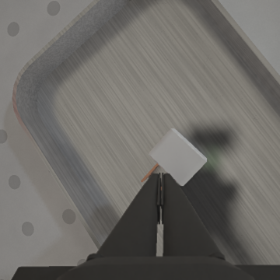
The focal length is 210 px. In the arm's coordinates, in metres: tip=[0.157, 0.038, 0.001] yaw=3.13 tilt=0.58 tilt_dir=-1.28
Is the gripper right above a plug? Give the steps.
Plug: pixel (176, 157)
Going straight down, the gripper lands at: (171, 172)
Gap right in the image ≈ 0.006 m
Gap up in the image ≈ 0.012 m
Image right, in the arm's axes = (cos(yaw), sin(yaw)) = (cos(3.13), sin(3.13)) = (-1.000, 0.012)
Image up, in the arm's axes = (-sin(yaw), cos(yaw)) = (-0.012, -1.000)
Move = gap right × image right + gap up × image up = 0.006 × (-1.000, 0.012) + 0.012 × (-0.012, -1.000) = (-0.006, -0.012) m
Goal = tip + move = (0.157, 0.038) + (-0.006, -0.012) = (0.151, 0.026) m
Length of the move = √((-0.006)² + (-0.012)²) = 0.013 m
Lined up (within 0.02 m)? 0.013 < 0.02, so yes
